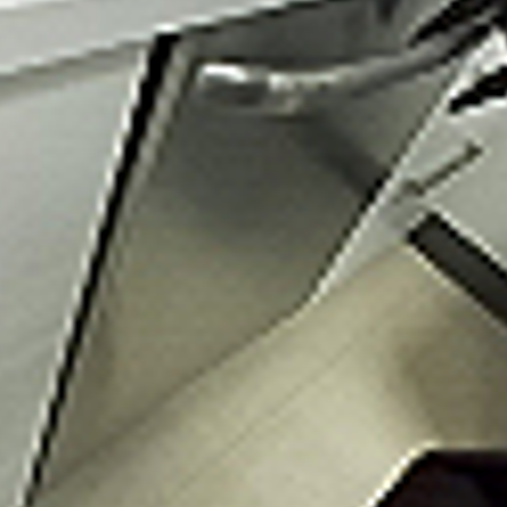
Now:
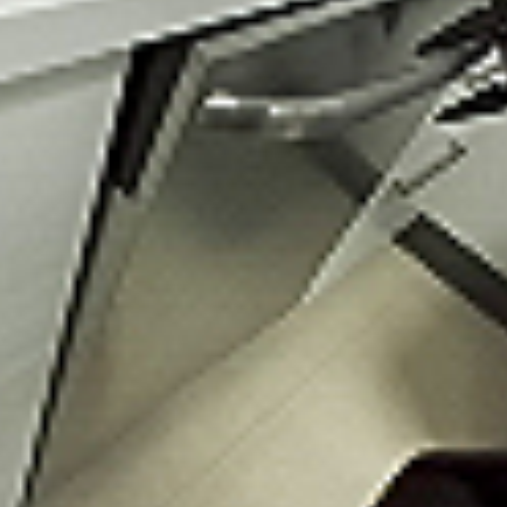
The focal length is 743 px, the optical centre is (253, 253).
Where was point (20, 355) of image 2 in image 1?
[35, 340]
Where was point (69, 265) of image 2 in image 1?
[85, 249]
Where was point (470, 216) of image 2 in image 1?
[482, 217]
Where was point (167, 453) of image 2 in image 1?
[174, 445]
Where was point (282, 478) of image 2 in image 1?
[287, 473]
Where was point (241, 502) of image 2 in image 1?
[246, 496]
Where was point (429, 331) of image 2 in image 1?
[437, 331]
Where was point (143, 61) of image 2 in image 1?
[162, 53]
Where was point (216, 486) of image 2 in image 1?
[222, 479]
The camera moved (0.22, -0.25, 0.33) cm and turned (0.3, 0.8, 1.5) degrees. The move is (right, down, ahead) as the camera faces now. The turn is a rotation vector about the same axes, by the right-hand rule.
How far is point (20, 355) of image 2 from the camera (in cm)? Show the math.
In image 1: (35, 340)
Lens distortion: small
With the camera's turn undone = (35, 340) rotated by (-0.3, -0.8, -1.5) degrees = (26, 350)
Shift in x = 26 - 20 = 6 px, too small to triangulate
Estimated depth ~ 66.6 cm
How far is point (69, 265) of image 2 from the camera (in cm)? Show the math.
In image 1: (85, 249)
Lens distortion: small
With the camera's turn undone = (85, 249) rotated by (-0.3, -0.8, -1.5) degrees = (74, 257)
Shift in y = 257 - 265 = -8 px, too small to triangulate
Estimated depth ~ 59.9 cm
